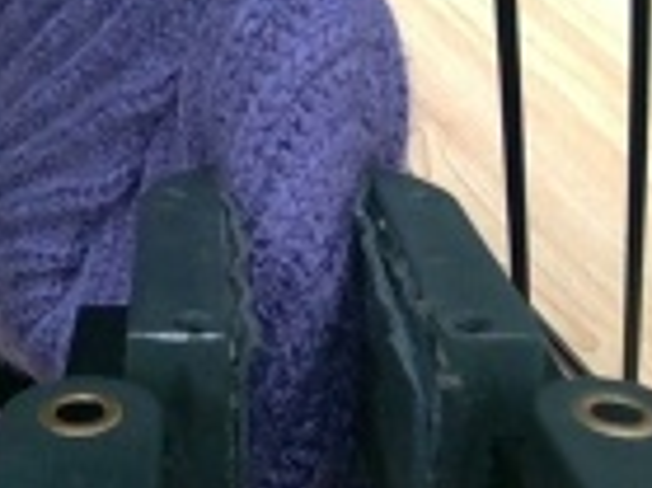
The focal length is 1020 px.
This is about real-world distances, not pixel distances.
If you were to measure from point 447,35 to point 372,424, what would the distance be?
296 millimetres

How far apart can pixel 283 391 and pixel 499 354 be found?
0.91 inches

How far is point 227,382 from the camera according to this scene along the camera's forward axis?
0.253 ft

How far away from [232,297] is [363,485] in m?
0.025

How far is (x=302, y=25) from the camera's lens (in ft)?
0.362

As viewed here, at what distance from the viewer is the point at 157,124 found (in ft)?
0.403

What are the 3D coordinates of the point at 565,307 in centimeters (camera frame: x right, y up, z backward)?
(7.2, -1.9, -32.4)

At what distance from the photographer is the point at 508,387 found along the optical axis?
0.079 meters

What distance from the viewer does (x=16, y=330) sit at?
0.137 m

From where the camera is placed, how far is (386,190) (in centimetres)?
10.5

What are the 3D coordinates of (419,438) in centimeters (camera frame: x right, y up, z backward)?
(0.7, -1.5, -8.0)

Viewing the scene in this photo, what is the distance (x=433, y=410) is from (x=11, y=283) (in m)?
0.080

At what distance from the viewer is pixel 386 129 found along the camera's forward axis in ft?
0.394

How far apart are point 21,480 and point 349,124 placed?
60mm

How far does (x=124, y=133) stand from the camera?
0.126 meters

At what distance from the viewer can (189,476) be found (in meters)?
0.078

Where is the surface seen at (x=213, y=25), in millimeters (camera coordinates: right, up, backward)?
(-13, 25, -114)
